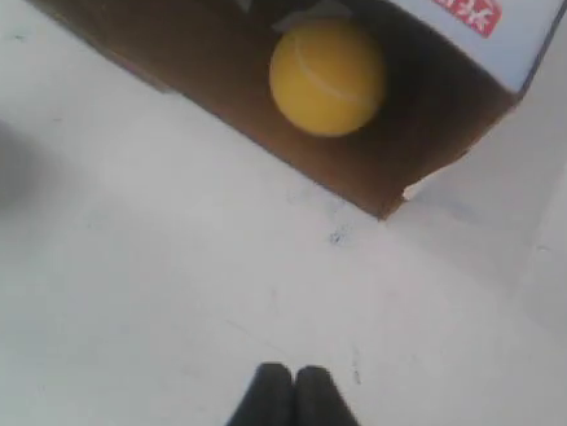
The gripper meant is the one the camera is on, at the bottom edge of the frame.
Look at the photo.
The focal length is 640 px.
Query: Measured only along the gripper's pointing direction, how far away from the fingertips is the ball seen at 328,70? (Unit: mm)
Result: 205 mm
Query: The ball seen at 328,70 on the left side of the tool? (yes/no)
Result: no
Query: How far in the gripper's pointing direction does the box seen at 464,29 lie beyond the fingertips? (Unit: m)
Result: 0.127 m
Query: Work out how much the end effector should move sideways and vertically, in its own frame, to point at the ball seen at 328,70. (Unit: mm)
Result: 19 mm right, then 44 mm up
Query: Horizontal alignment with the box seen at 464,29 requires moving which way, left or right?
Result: right
